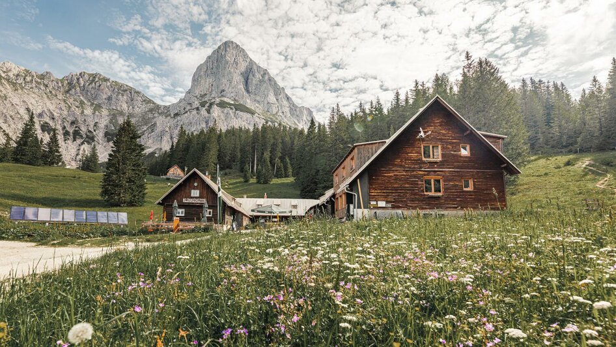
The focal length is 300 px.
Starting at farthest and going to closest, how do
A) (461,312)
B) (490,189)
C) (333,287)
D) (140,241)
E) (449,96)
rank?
(449,96)
(490,189)
(140,241)
(333,287)
(461,312)

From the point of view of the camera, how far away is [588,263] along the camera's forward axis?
183 inches

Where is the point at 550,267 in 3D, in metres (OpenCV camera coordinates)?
(3.62, 1.40, 4.53)

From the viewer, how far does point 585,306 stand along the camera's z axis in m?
3.01

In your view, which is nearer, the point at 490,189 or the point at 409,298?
the point at 409,298

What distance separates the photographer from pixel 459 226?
10141mm

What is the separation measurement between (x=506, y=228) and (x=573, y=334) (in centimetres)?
679

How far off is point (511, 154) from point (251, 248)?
173 feet

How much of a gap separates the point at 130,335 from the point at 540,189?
53.7 metres

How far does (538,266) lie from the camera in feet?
14.5

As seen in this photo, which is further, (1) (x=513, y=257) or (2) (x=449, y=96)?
(2) (x=449, y=96)

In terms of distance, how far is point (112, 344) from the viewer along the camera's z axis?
287cm

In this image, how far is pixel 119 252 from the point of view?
736 cm

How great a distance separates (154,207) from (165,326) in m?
58.9

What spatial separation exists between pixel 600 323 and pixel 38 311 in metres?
6.04

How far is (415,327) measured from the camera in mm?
3072

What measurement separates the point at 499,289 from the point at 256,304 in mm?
3046

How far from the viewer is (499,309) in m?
3.41

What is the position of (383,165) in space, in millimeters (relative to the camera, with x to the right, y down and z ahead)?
(6354, -682, 25406)

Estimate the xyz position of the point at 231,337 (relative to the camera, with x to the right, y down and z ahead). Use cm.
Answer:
(-82, 175, 323)

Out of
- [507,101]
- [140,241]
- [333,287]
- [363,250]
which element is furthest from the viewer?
[507,101]

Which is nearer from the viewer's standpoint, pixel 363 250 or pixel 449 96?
pixel 363 250

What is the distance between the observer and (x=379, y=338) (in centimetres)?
283
